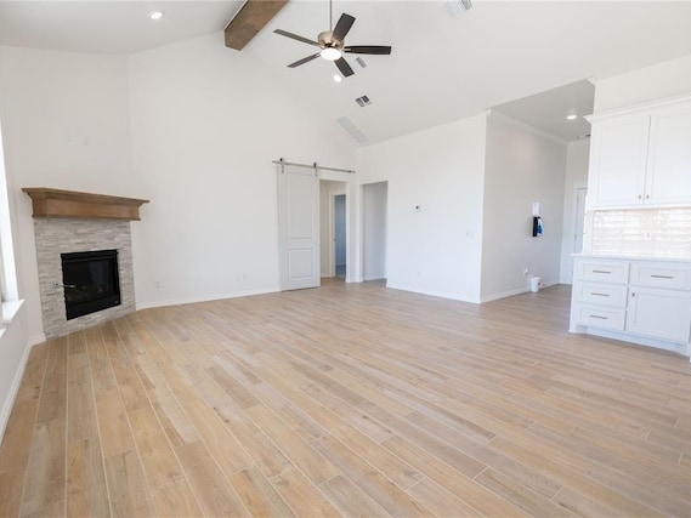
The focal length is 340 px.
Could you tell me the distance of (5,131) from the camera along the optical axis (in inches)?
133

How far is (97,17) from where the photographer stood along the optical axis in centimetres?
364

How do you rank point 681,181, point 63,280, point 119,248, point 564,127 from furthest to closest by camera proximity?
point 564,127 > point 119,248 > point 63,280 > point 681,181

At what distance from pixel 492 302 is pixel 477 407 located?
3542 millimetres

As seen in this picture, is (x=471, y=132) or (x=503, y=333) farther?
(x=471, y=132)

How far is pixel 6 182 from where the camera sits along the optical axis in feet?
10.5

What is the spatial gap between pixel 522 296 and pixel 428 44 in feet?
14.1

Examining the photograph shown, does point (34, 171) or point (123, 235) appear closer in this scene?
point (34, 171)

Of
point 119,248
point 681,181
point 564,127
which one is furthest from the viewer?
point 564,127

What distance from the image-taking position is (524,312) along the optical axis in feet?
16.1

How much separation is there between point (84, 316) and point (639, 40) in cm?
684

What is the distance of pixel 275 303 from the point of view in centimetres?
559

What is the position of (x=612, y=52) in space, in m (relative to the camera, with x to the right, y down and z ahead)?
(2.85, -2.20, 3.59)

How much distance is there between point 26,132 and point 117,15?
1.62 m

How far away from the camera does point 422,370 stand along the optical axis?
9.56 ft

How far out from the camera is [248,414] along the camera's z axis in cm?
226

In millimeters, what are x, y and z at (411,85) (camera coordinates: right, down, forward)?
(1012, -2671, 5228)

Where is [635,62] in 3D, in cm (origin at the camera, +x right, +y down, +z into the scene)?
(309, -210, 359)

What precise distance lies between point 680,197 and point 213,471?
4612mm

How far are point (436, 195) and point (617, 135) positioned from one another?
2.72 metres

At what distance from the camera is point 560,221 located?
708 centimetres

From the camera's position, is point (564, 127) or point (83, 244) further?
point (564, 127)

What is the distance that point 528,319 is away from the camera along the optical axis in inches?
178
